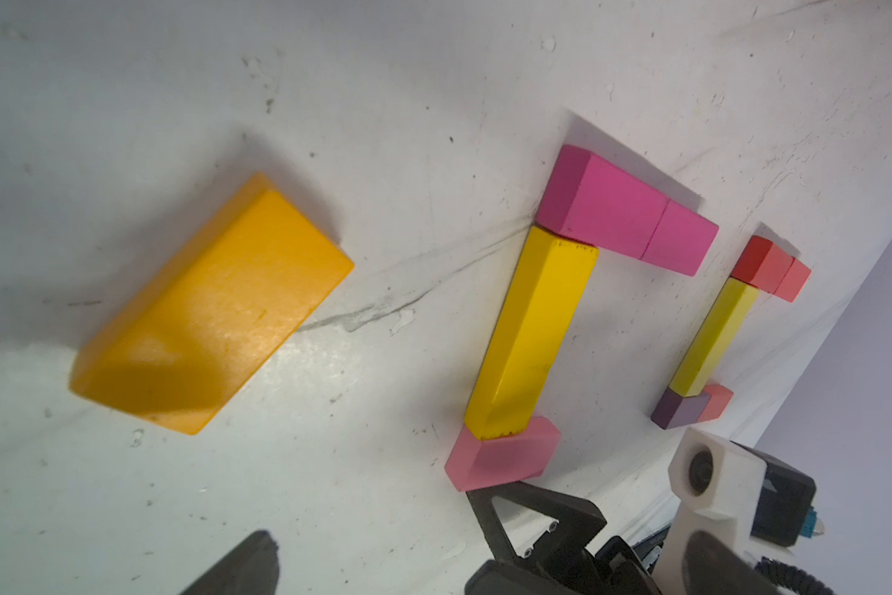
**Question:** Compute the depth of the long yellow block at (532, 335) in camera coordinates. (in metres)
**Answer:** 0.170 m

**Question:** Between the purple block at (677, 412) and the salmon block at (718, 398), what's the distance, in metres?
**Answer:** 0.073 m

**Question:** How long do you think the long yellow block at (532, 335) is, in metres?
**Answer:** 0.090 m

